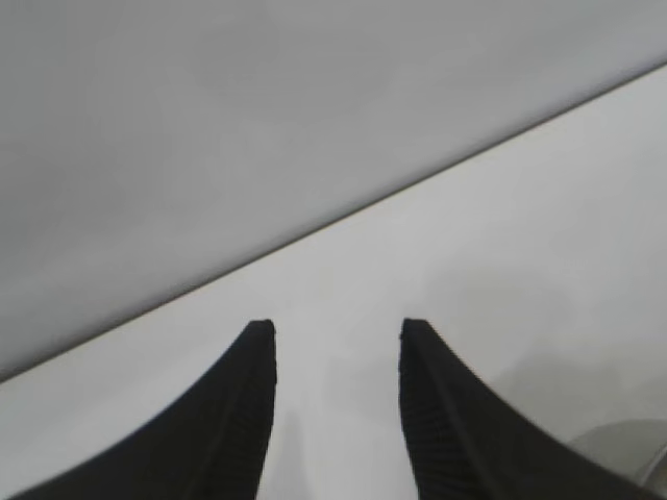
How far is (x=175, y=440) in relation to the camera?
74 mm

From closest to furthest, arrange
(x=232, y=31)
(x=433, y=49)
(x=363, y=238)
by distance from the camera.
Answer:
(x=232, y=31), (x=433, y=49), (x=363, y=238)

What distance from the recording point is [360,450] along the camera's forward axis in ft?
1.02

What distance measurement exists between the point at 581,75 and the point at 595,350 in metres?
0.23

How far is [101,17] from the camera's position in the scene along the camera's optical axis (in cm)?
18.7

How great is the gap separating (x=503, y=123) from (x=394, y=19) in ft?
0.64

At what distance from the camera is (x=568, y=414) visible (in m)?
0.32

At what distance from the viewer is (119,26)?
0.633 feet

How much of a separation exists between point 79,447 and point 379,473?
0.17 m

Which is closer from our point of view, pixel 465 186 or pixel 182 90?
pixel 182 90

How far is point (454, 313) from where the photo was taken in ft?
1.17

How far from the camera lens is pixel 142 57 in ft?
0.68

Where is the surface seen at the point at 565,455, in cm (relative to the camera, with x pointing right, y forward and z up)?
(3.0, 7.2, -2.9)

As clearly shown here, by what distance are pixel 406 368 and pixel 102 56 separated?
162 millimetres

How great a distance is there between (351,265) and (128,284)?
0.14 meters

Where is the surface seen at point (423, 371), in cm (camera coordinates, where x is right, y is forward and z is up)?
(1.5, 9.9, -2.5)

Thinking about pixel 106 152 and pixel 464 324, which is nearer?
pixel 106 152

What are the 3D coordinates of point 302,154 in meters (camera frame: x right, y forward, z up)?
(-0.022, 0.315, 0.048)

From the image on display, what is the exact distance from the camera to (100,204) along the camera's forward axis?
257 millimetres

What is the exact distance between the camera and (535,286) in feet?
1.20

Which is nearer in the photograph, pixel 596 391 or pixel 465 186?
pixel 596 391

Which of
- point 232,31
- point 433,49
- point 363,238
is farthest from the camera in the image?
point 363,238

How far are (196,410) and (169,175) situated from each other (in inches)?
8.00
